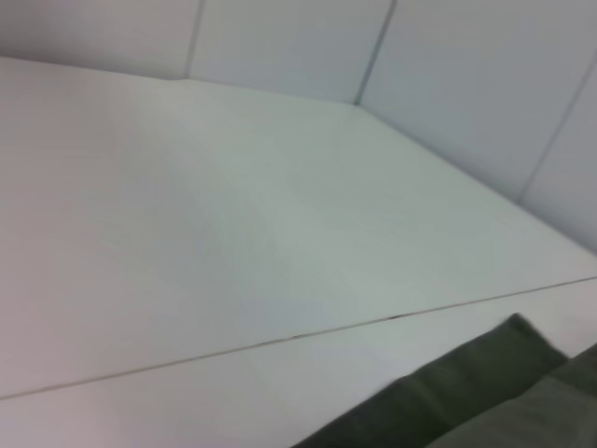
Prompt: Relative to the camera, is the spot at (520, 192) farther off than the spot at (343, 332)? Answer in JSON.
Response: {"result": true}

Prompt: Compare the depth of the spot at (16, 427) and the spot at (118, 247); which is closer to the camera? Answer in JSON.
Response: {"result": "spot at (16, 427)"}

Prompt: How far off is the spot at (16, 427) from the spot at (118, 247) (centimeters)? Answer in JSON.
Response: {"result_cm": 18.6}

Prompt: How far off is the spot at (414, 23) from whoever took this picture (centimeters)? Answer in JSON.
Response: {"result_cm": 106.9}

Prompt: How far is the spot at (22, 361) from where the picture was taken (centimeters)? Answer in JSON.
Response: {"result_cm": 32.6}

